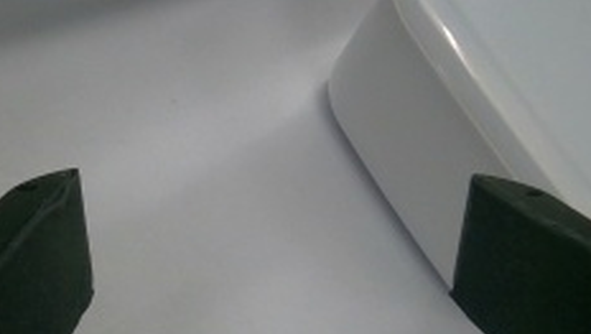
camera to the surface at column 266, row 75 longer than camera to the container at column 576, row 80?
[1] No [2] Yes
2
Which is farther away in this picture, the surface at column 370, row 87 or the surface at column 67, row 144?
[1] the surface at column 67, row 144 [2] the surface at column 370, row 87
2
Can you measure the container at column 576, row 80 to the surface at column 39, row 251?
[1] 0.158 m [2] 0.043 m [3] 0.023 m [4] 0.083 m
1
